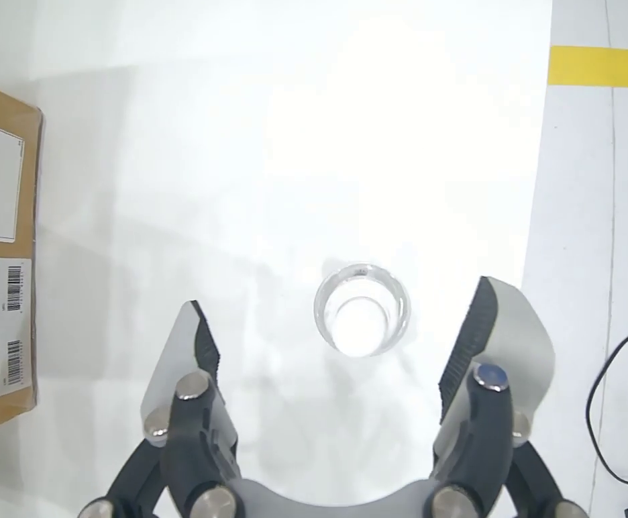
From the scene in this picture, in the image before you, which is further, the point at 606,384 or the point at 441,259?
the point at 606,384

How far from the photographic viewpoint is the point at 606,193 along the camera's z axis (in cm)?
73.0

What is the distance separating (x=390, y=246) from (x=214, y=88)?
16.6cm

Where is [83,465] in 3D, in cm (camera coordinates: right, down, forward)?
(-18.5, 16.6, 25.9)

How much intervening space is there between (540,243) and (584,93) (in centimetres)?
40.2

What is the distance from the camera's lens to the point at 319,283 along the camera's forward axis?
23.0 centimetres

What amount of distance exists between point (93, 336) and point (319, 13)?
28.6cm

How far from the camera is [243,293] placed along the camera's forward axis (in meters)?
0.238

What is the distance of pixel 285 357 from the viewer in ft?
0.769

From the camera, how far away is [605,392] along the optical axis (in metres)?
0.711

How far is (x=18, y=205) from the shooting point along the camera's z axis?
24.4cm

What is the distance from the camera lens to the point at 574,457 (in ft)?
2.363

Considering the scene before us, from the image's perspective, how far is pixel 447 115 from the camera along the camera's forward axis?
21.7cm

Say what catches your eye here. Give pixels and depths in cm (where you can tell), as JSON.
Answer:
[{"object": "empty glass", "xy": [403, 315]}, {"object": "table", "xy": [332, 123], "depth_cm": 22.8}]

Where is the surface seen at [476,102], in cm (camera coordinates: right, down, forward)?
(10.9, -10.6, 21.4)

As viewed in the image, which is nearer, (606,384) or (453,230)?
(453,230)

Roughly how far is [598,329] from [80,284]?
1.014m
